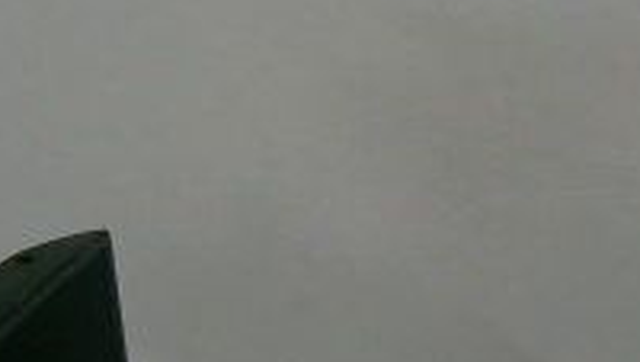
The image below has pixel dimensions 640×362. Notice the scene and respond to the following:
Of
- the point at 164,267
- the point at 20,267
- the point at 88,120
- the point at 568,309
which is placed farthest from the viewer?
the point at 88,120

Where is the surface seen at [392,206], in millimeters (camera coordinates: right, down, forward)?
(17, 6, 163)

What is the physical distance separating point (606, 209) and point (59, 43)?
0.508 feet

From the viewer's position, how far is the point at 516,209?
0.514ft

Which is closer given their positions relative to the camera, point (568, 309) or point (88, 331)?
point (88, 331)

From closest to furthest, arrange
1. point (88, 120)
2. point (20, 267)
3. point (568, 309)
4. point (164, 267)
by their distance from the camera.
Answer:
point (20, 267)
point (568, 309)
point (164, 267)
point (88, 120)

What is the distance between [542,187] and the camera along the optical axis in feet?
0.52

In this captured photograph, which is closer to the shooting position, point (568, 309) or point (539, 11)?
point (568, 309)

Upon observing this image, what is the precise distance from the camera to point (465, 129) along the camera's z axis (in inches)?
6.65

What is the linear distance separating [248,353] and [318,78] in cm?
7.3

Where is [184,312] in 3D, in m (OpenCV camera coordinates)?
(-0.030, 0.030, 0.160)

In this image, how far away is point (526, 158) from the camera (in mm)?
162

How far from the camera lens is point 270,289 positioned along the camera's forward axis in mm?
159

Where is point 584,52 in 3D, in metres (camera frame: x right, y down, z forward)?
(0.067, -0.033, 0.173)

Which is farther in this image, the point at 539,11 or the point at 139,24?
the point at 139,24

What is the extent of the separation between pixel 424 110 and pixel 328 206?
0.04m

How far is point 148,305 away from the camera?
163 mm

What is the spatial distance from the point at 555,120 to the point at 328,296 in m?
0.07

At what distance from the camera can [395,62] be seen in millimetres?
182

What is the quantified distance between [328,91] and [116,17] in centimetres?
6.9

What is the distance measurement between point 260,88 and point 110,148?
4.1 cm

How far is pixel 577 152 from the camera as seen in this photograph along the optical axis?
16.0cm

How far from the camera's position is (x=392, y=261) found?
15.7 cm
